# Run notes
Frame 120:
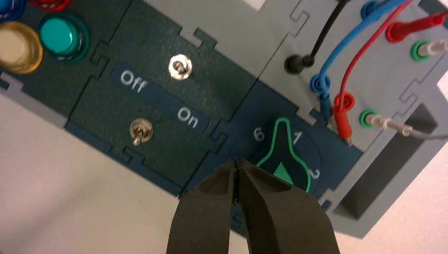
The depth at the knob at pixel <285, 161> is 14.7 centimetres.
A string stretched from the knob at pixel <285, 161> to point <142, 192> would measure 11.2 centimetres.
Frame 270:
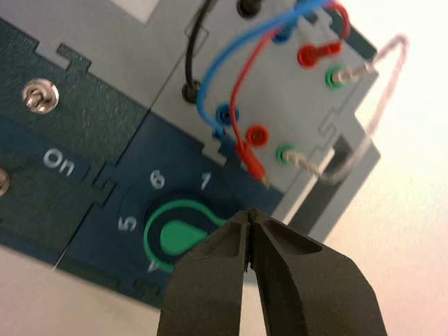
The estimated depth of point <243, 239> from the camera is 10.1 centimetres.
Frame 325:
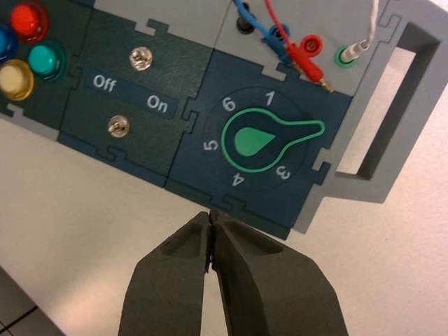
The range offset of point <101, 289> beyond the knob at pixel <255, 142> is 14.7 centimetres.
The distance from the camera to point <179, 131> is 21.7 centimetres.
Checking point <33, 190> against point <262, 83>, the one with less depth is point <262, 83>.
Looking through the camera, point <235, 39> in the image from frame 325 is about 20.5 centimetres away.
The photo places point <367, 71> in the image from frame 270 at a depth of 18.4 centimetres.
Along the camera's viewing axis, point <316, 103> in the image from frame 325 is 20.5 centimetres out.
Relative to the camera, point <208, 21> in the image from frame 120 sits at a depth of 14.9 centimetres.
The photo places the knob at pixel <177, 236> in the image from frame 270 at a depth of 16.2 centimetres.
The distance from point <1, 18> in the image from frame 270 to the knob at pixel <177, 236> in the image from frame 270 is 13.7 centimetres.
